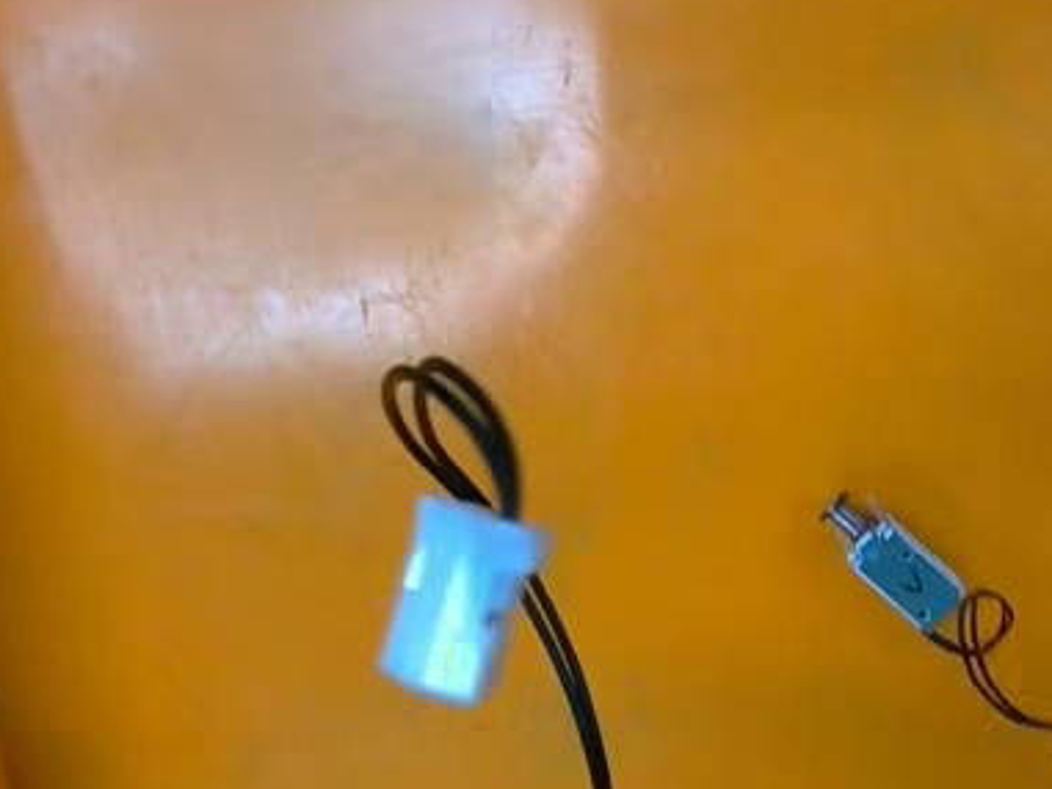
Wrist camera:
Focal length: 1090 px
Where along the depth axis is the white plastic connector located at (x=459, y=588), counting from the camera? 21 cm
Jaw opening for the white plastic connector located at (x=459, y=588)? 2 cm
